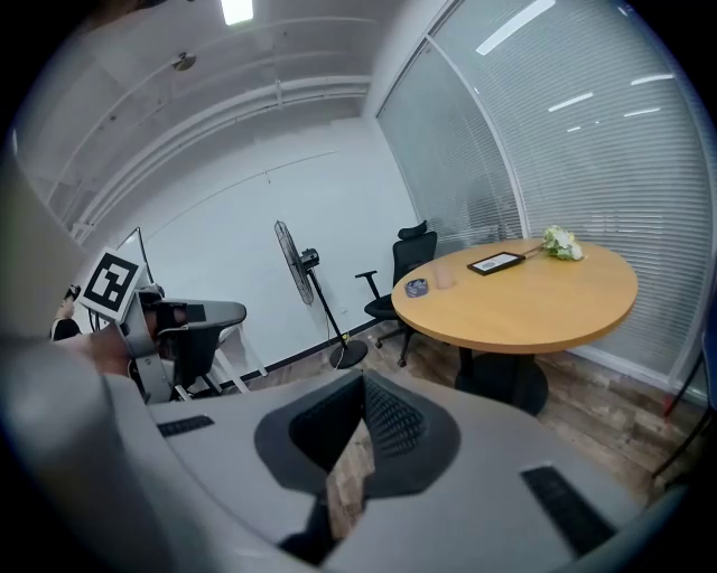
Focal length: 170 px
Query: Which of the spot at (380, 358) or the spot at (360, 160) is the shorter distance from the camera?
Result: spot at (380, 358)
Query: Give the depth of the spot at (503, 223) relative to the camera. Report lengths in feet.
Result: 3.0
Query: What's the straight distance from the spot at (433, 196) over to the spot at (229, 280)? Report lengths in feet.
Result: 7.3
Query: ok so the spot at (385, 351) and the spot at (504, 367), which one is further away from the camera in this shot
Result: spot at (385, 351)
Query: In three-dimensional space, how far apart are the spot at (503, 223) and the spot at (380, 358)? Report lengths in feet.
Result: 4.7
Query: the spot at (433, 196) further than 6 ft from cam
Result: Nope
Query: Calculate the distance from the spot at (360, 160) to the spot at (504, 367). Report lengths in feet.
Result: 7.6
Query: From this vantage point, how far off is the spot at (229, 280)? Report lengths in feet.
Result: 5.1
